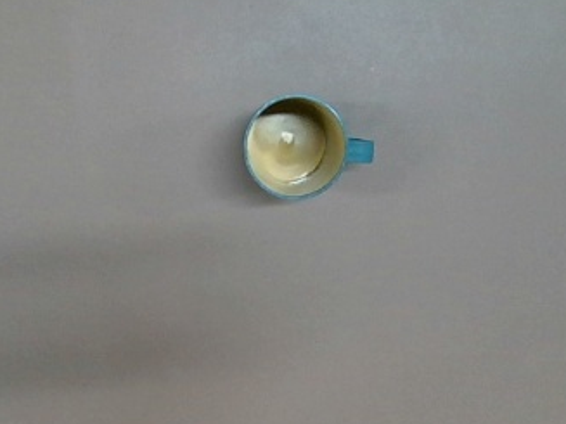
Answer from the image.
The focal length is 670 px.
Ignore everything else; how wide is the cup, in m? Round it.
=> 0.09 m
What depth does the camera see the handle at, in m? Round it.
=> 0.59 m
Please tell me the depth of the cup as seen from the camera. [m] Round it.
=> 0.61 m
